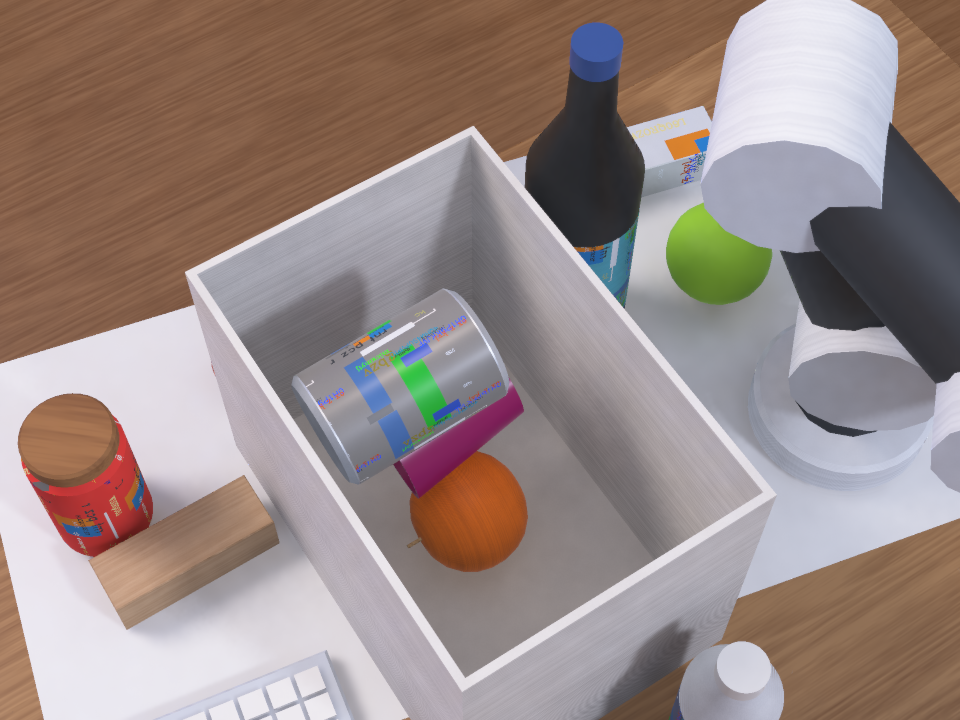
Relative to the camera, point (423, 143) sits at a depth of 204.5 cm.
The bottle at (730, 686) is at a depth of 85.2 cm.
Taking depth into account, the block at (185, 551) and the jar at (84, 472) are 9.9 cm apart.
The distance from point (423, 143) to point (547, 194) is 110.1 cm.
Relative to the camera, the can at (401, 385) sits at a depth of 87.5 cm.
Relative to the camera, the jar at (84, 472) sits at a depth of 94.7 cm.
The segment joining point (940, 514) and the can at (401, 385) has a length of 41.7 cm.
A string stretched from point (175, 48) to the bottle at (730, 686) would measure 152.0 cm.
